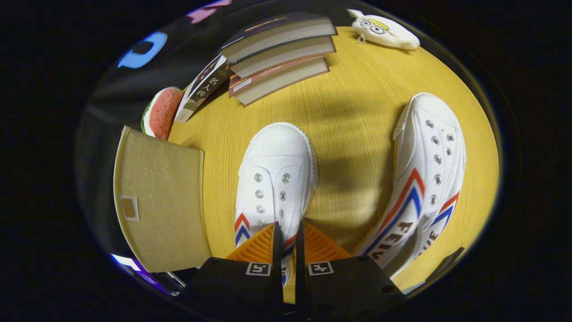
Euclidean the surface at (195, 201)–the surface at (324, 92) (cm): 30.9
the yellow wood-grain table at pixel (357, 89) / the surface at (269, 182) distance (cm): 18.8
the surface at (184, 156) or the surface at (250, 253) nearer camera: surface at (250, 253)
